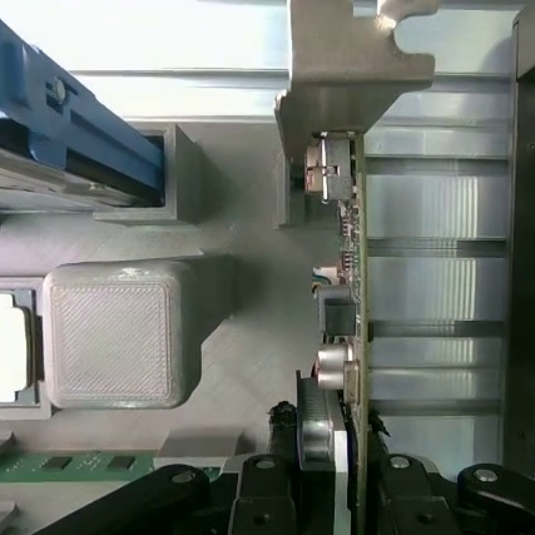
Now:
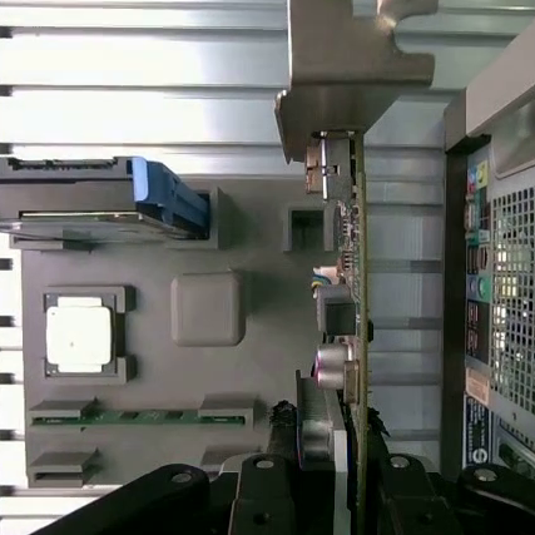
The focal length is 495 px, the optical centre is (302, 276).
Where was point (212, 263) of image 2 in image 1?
[175, 243]
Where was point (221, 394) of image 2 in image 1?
[190, 429]
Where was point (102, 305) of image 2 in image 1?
[13, 304]
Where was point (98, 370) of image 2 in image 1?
[10, 398]
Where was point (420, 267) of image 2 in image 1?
[473, 249]
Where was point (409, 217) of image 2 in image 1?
[457, 178]
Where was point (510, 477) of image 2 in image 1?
on the gripper
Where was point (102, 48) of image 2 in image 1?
out of view
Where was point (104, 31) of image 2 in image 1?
out of view
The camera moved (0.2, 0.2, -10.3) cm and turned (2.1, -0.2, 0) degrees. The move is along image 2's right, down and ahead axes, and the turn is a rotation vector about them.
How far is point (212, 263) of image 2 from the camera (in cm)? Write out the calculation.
Match in image 1: (175, 243)
Lens distortion: small
Without the rotation = (175, 243) rotated by (-2.1, 0.2, 0) degrees = (177, 261)
Shift in x = 177 - 212 = -35 px
Pixels from centre = 177 - 302 = -125 px
Depth = (focal length * move right - pixels from centre * move ahead) / shift = (495 * 0.2 - (-125) * (-10.3)) / (-35) = (99 - 1287.5) / (-35) = -1188.5 / (-35) = 34.0 cm
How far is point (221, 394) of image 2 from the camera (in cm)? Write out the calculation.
Match in image 1: (190, 429)
Lens distortion: small
Without the rotation = (190, 429) rotated by (-2.1, 0.2, 0) degrees = (190, 449)
Shift in y = 449 - 394 = 55 px
Pixels from centre = 449 - 276 = 173 px
Depth = (focal length * move down - pixels from centre * move ahead) / shift = (495 * 0.2 - 173 * (-10.3)) / 55 = (99 - (-1781.9)) / 55 = 1880.9 / 55 = 34.2 cm
